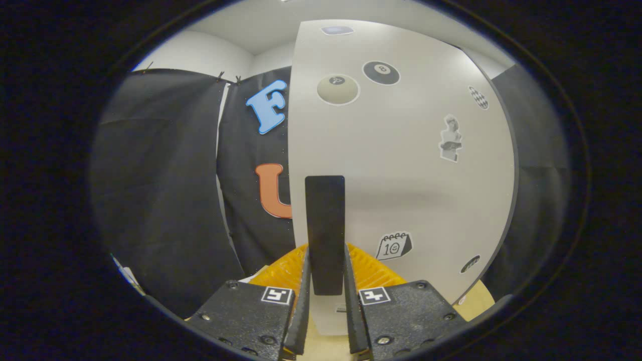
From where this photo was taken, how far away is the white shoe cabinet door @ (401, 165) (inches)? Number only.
6.1
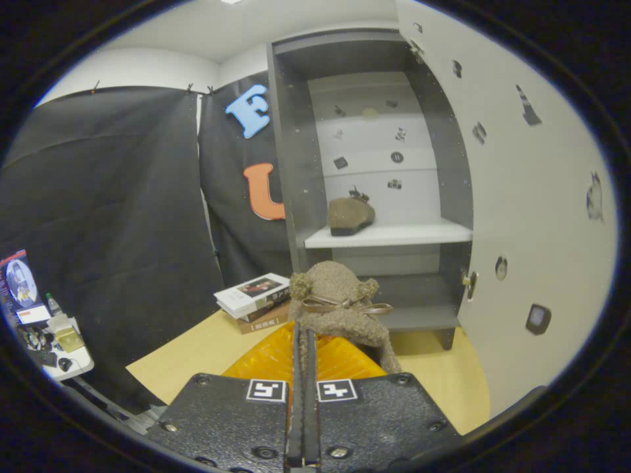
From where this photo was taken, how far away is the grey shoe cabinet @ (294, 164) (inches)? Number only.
16.2
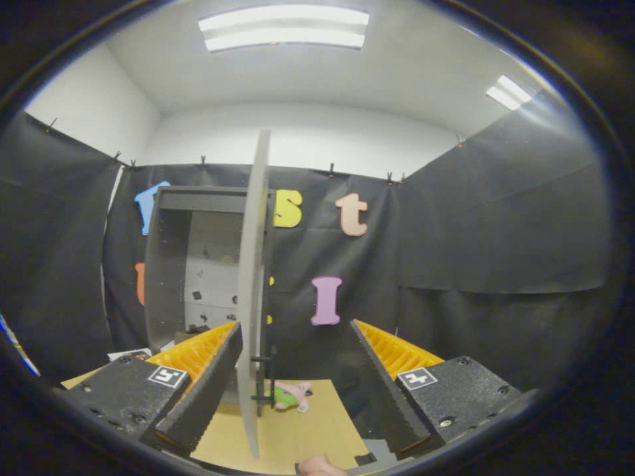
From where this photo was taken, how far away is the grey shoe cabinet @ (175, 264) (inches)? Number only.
26.5
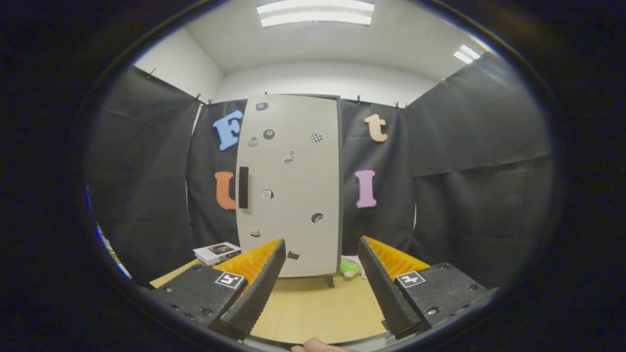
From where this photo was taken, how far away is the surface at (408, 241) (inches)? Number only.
39.8
